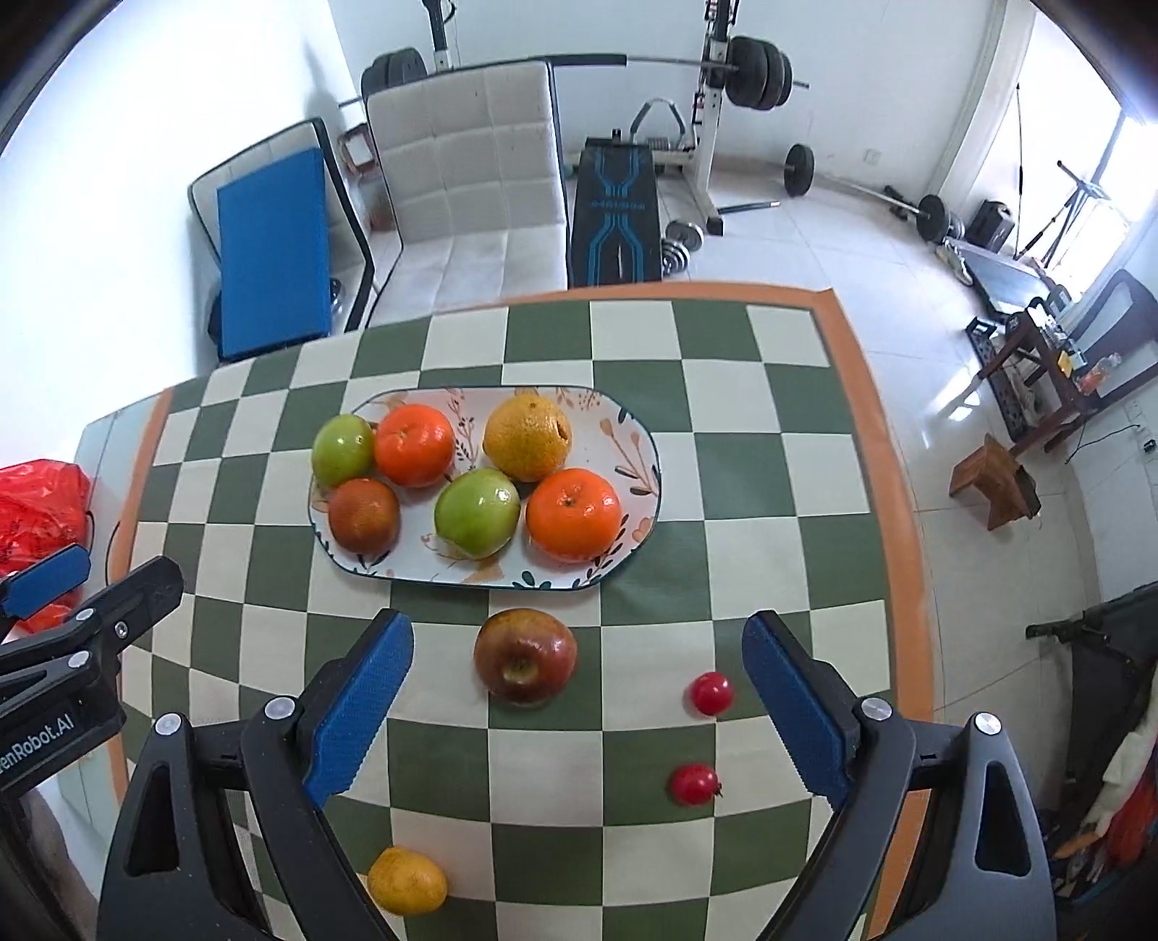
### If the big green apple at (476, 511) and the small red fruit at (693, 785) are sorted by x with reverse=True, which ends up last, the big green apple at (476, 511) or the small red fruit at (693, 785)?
the big green apple

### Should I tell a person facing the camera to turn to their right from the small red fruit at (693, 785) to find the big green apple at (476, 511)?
yes

